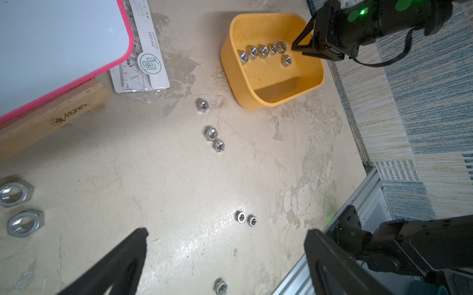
[request] Imagine wiping the image blank with a sideways stroke beginning at the left border. Does the whiteboard seen at (x=64, y=40) vanish ahead of the centre point?
[reply] Yes.
[request] If the wooden stand seen at (x=84, y=98) gets towed away from the middle of the image, which side goes last, right or left?
[reply] Right.
